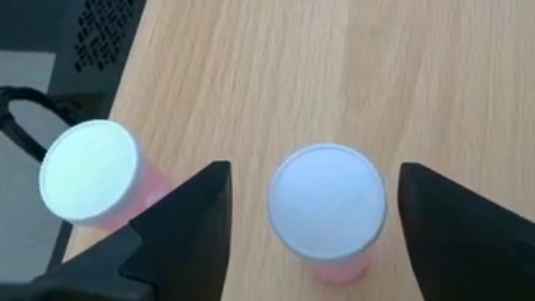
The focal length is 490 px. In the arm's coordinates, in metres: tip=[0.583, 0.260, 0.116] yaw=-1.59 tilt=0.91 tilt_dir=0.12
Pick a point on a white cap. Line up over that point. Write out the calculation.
White cap: pixel (328, 212)
Spot straight below the gripper: (315, 192)
Offset right in the image ~ 0.003 m
Offset up in the image ~ -0.006 m
Image right, in the arm's axes = (cos(yaw), sin(yaw)) = (cos(-1.59), sin(-1.59)) = (-0.019, -1.000)
Image up, in the arm's axes = (-sin(yaw), cos(yaw)) = (1.000, -0.019)
Move = offset right * image right + offset up * image up = 0.003 * (-0.019, -1.000) + (-0.006) * (1.000, -0.019) = (-0.006, -0.003) m
New position = tip + move = (0.583, 0.260) + (-0.006, -0.003) = (0.577, 0.257) m
Length of the move = sqrt((-0.006)**2 + (-0.003)**2) = 0.007 m
Lined up already (within 0.02 m)? 0.007 < 0.02, so yes
